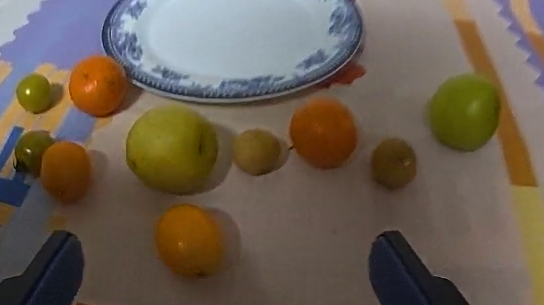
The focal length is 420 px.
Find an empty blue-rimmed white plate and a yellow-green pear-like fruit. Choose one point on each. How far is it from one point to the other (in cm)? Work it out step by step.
Empty blue-rimmed white plate: pixel (345, 29), depth ~ 32.9 cm
Yellow-green pear-like fruit: pixel (171, 148), depth ~ 21.3 cm
Gap across the image ~ 15.3 cm
Depth gap = 32.9 - 21.3 = 11.6 cm
Distance = sqrt(gap across the image**2 + depth gap**2) = sqrt(15.3**2 + 11.6**2) = 19.2 cm
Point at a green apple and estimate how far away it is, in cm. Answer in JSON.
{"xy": [464, 111], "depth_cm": 22.5}
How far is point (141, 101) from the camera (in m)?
0.297
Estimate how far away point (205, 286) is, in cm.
19.9
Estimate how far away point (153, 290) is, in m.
0.198
